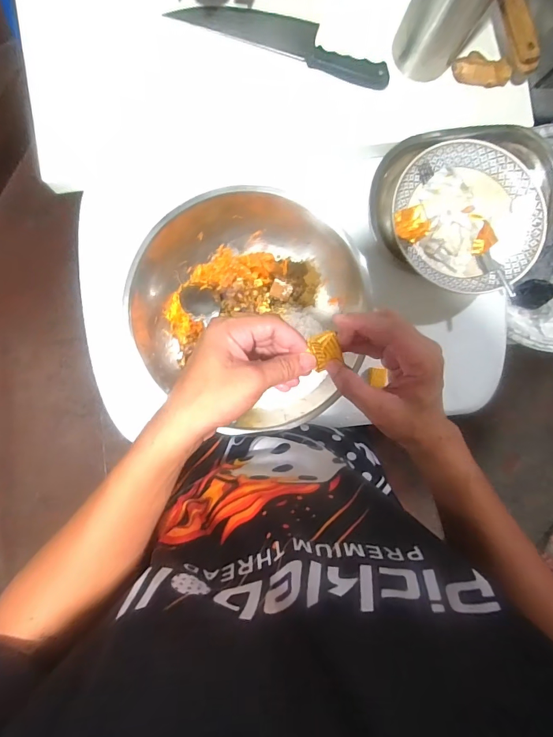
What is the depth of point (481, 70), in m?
0.557
